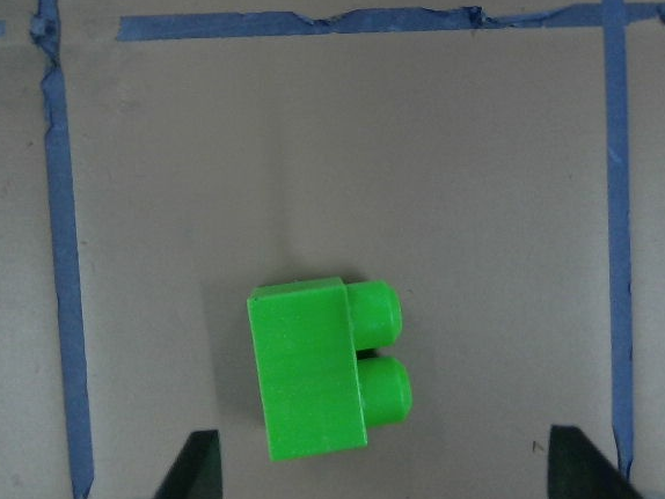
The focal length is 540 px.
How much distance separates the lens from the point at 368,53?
228mm

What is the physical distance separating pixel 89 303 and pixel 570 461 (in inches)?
7.53

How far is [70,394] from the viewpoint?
0.761 feet

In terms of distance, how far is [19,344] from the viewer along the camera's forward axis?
23.0 centimetres

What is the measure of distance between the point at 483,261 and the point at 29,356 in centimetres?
19.9

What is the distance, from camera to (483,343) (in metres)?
0.24

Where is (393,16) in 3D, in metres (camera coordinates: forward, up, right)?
(0.227, 0.099, 0.026)

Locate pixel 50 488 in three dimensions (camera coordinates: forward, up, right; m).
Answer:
(0.235, -0.103, -0.122)

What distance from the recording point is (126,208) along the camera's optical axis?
0.23 meters

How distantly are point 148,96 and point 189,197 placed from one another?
0.04 m

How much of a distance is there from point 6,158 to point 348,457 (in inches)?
7.61

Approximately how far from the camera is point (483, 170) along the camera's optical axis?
0.763 feet

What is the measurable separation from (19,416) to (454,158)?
21.7cm

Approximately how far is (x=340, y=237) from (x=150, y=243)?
0.08 m

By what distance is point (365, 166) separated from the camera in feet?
0.76

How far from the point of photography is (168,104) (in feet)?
0.74

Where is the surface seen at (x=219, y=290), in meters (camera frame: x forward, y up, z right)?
(0.232, -0.017, -0.048)

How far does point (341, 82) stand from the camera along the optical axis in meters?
0.23
